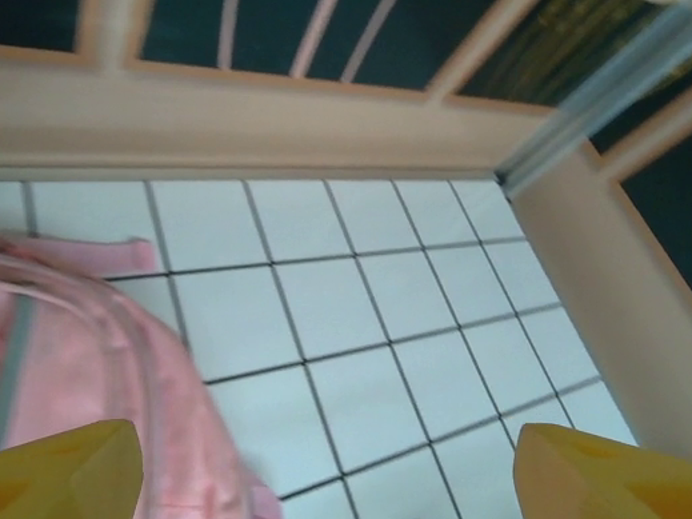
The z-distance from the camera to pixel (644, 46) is 64.4cm.
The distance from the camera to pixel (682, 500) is 7.3cm.
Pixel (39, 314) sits 28.4cm from the camera.
